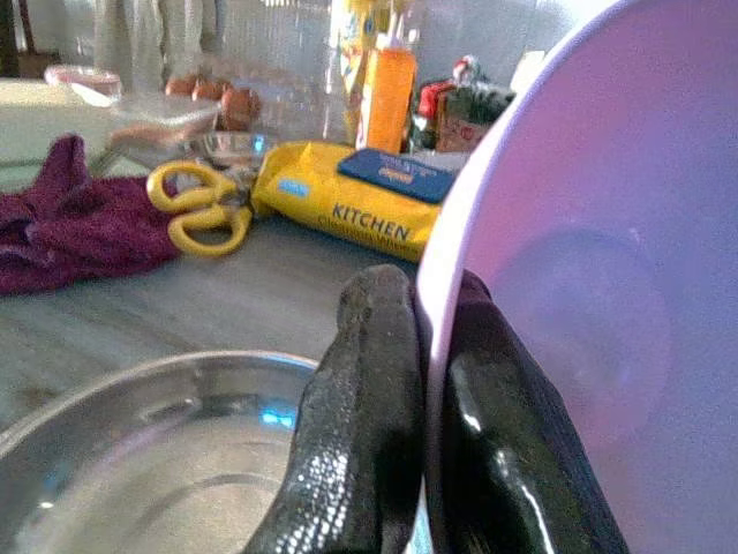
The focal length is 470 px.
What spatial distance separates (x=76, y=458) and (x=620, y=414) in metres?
0.179

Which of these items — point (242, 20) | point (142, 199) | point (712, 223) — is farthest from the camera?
point (242, 20)

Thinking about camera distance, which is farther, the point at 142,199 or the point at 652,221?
the point at 142,199

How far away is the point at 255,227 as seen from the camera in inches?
15.72

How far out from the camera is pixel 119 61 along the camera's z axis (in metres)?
0.980

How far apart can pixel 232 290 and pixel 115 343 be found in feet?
0.265

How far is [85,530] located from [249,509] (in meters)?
0.052

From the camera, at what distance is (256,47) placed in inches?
30.87

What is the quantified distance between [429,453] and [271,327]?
0.226m

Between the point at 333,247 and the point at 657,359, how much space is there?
28.4 cm

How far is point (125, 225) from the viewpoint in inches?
11.66

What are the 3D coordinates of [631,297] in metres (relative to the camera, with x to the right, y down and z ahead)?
(0.075, 0.008, 0.133)

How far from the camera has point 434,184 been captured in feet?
1.255

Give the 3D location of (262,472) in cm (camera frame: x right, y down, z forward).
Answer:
(-4.2, 7.9, 18.0)

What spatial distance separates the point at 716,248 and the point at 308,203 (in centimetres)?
28.1

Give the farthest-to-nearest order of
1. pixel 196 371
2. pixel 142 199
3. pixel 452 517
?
pixel 142 199, pixel 196 371, pixel 452 517

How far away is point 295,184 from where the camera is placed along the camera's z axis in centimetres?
37.4

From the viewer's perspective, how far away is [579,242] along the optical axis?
0.128 metres

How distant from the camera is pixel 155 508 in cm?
16.2

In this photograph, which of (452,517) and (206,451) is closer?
(452,517)

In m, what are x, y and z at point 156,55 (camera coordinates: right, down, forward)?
(-0.425, -0.424, 0.920)

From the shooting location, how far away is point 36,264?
10.78 inches

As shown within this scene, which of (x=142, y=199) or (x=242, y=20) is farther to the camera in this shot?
(x=242, y=20)
